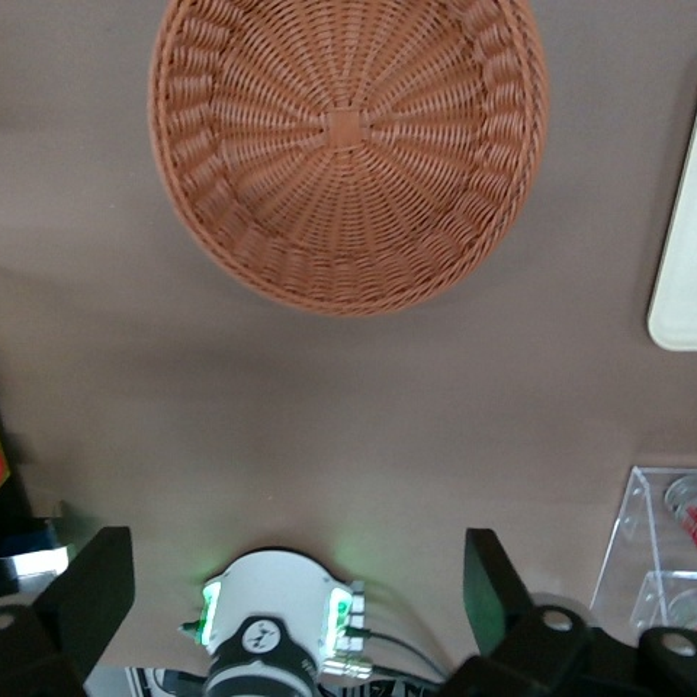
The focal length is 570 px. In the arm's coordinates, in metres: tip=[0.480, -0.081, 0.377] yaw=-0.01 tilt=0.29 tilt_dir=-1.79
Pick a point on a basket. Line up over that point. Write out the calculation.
Basket: at (349, 145)
Where the gripper would land: (354, 232)
Gap right in the picture ≈ -0.005 m
Gap up in the picture ≈ 0.072 m
Picture right, in the arm's axes = (cos(yaw), sin(yaw)) = (cos(-0.01), sin(-0.01)) = (1.000, -0.010)
Picture up, in the arm's axes = (-sin(yaw), cos(yaw)) = (0.010, 1.000)
Move = gap right * picture right + gap up * picture up = -0.005 * (1.000, -0.010) + 0.072 * (0.010, 1.000) = (-0.004, 0.072) m
Target = tip + move = (0.480, -0.081) + (-0.004, 0.072) = (0.476, -0.009) m
Length of the move = sqrt((-0.004)^2 + 0.072^2) = 0.072 m
Lined up to begin with (within 0.02 m)? 0.072 >= 0.02, so no
